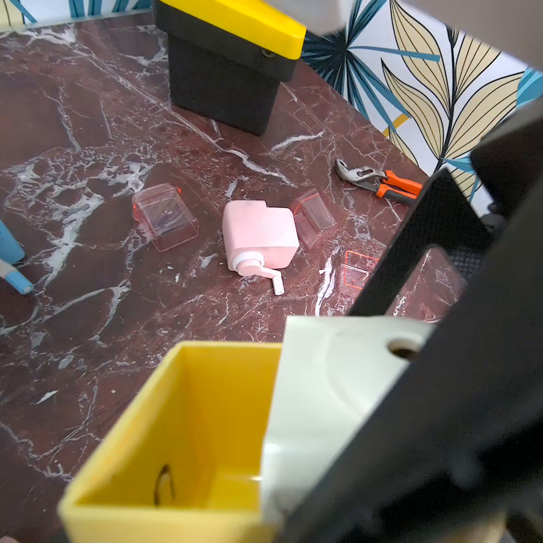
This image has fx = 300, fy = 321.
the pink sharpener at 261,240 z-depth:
33.7 centimetres
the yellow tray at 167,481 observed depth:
7.3 centimetres
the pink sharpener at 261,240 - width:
8.3 centimetres
